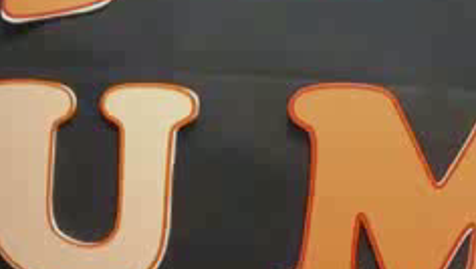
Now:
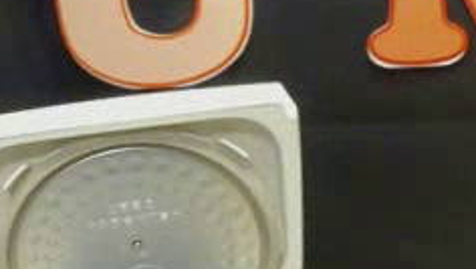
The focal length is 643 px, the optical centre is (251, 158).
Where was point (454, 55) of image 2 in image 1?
out of view
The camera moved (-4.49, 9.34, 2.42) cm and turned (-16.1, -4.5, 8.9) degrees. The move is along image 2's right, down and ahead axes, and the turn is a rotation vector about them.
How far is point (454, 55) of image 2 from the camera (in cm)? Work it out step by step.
Match in image 1: out of view, so can't triangulate
Depth by eye ≈ 70.4 cm
